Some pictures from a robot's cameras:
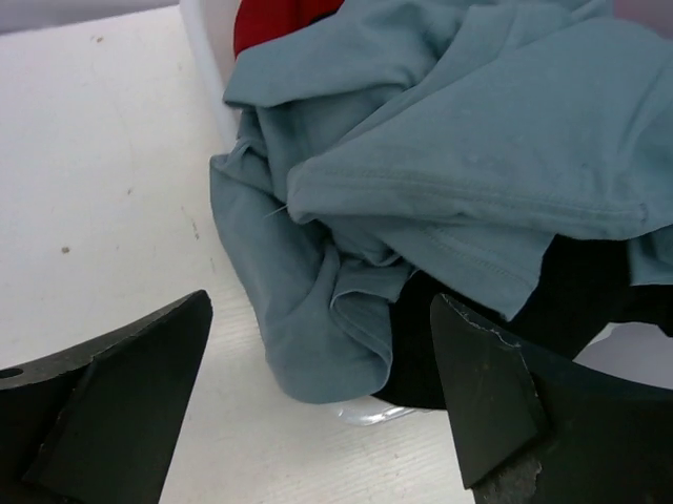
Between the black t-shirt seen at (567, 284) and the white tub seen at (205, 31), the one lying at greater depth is the white tub.
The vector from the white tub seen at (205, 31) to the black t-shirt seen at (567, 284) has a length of 29.6 cm.
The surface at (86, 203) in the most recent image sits 36.6 cm from the camera.
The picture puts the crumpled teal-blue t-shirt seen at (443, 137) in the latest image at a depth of 19.4 cm.
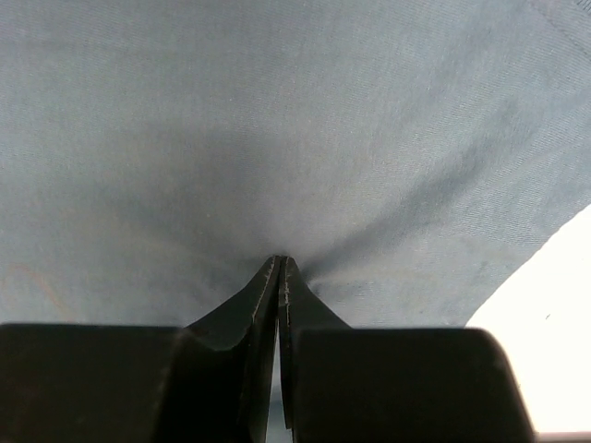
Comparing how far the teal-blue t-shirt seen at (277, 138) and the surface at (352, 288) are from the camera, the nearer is the teal-blue t-shirt seen at (277, 138).
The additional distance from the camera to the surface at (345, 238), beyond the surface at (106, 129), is 3.1 cm.
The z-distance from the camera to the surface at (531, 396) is 21.6 cm.
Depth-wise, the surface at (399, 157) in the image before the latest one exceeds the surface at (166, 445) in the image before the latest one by 8.0 cm.
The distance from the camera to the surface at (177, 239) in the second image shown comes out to 13.9 cm.
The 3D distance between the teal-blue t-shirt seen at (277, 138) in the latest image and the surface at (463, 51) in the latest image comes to 6.4 cm.
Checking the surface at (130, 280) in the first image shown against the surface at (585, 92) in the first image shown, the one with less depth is the surface at (585, 92) in the first image shown.
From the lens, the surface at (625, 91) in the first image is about 20.1 cm away.
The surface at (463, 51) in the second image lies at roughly 11.0 cm from the camera.
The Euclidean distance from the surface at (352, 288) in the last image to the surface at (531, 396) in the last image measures 15.0 cm.
